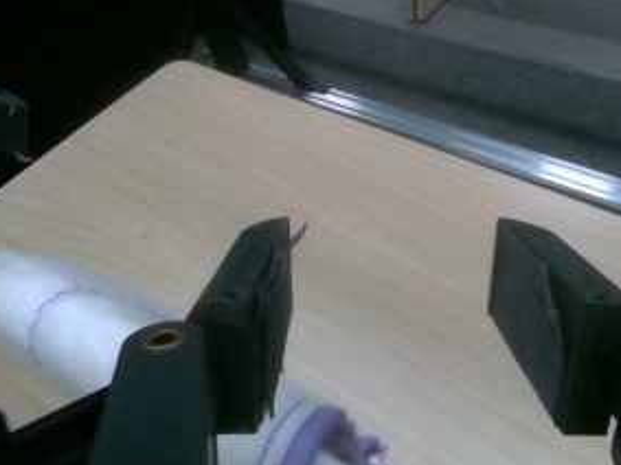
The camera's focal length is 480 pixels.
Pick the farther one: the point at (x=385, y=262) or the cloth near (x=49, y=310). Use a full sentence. When the point at (x=385, y=262) and the cloth near (x=49, y=310) are compared by camera distance, the farther is the point at (x=385, y=262).
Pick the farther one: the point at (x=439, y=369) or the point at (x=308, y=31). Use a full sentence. When the point at (x=439, y=369) and the point at (x=308, y=31) are compared by camera distance, the farther is the point at (x=308, y=31).
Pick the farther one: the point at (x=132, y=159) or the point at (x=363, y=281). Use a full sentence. When the point at (x=132, y=159) and the point at (x=363, y=281) are compared by camera distance, the farther is the point at (x=132, y=159).
